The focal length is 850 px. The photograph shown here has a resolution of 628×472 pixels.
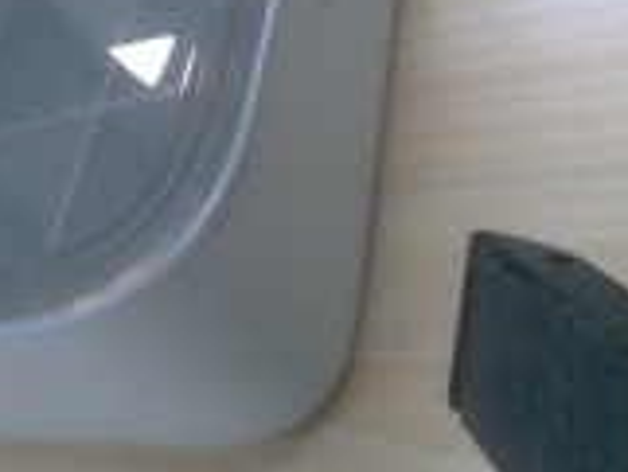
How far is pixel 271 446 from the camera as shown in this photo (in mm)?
218

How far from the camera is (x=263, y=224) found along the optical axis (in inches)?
6.77

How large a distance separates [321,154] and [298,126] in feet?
0.053

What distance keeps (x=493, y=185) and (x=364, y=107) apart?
0.126ft

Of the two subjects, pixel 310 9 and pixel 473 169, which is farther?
pixel 473 169

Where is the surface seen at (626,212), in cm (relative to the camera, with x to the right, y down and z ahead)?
(7.0, -0.6, 21.8)

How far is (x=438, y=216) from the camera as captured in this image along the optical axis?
0.236 m

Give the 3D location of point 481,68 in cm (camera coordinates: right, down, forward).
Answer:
(4.6, -4.8, 25.8)

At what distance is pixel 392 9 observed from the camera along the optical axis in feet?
0.869

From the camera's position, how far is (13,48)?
0.816 ft

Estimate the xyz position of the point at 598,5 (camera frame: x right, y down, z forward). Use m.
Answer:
(0.075, -0.063, 0.253)

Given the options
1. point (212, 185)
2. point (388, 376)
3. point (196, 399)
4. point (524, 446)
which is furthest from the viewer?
point (388, 376)

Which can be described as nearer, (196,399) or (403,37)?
(196,399)

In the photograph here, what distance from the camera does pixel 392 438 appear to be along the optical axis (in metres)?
0.208

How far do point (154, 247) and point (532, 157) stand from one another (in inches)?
4.67

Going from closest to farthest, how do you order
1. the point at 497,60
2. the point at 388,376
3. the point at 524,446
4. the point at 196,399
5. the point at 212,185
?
1. the point at 524,446
2. the point at 212,185
3. the point at 196,399
4. the point at 388,376
5. the point at 497,60

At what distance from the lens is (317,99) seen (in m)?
0.199

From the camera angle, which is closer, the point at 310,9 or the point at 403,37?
the point at 310,9

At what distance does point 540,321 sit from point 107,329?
0.092 metres

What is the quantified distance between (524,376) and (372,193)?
0.515 ft

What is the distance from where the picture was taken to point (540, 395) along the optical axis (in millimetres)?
91

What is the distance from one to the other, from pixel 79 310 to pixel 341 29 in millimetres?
104

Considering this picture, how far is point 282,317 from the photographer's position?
0.185 m
